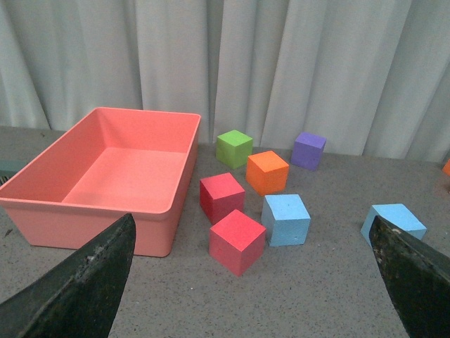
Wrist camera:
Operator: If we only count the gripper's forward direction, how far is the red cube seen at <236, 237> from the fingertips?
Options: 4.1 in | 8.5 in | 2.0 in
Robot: 8.5 in
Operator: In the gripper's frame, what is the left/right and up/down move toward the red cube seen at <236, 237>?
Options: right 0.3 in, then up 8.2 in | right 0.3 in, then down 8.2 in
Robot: right 0.3 in, then down 8.2 in
